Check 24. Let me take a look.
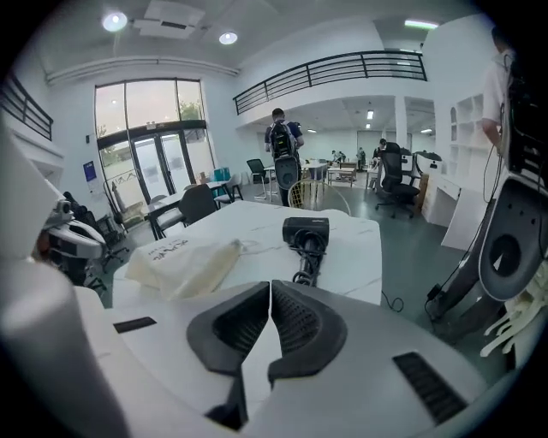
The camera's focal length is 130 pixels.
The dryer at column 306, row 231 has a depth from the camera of 0.30 m.
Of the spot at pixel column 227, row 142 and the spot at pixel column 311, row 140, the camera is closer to the spot at pixel column 227, row 142.
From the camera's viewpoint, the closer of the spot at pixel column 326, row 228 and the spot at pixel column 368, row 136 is the spot at pixel column 326, row 228.
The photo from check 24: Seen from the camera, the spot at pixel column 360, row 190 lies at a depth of 2.92 m.
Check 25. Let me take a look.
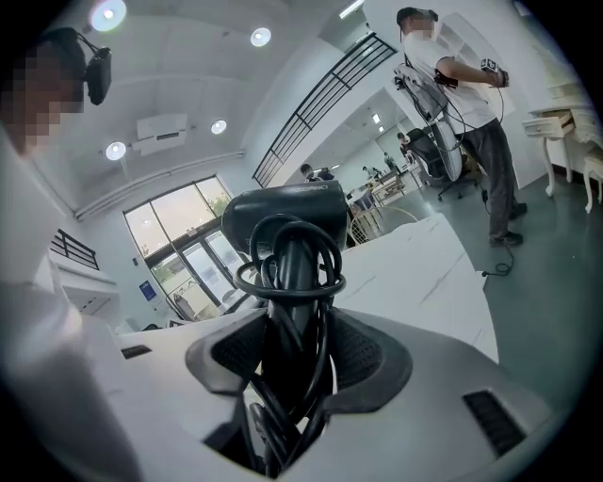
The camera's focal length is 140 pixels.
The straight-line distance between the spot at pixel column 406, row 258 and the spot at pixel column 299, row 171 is 4.88 m.
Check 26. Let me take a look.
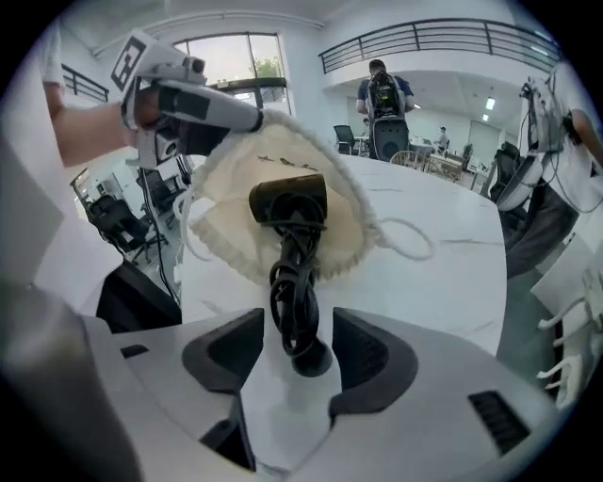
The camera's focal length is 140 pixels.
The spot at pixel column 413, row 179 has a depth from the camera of 0.33 m.
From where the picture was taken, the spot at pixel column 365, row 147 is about 2.36 m away.
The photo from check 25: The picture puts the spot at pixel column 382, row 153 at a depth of 4.91 m.
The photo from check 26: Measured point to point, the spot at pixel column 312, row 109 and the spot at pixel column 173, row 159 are 4.34 m apart.
